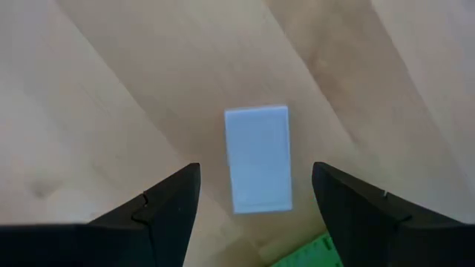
In the gripper's camera frame, the direction toward the green tray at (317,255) is down.
To grasp the green tray, the jaws have to slide right.
Measured at the fingertips, my distance to the light blue block is three centimetres.
